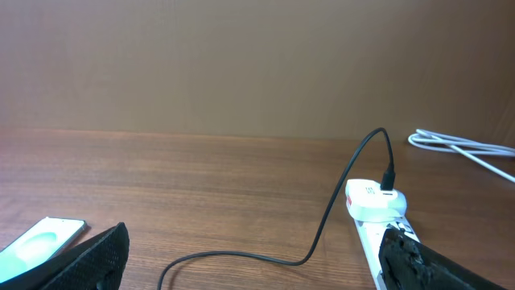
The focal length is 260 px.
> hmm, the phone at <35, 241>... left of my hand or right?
left
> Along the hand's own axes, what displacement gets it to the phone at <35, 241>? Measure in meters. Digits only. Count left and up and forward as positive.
0.283, -0.180, 0.176
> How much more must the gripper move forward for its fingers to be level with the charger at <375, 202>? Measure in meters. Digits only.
0.197
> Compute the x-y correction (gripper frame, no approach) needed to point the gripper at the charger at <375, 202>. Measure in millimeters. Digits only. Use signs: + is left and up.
-151, -132
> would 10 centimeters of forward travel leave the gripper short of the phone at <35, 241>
yes
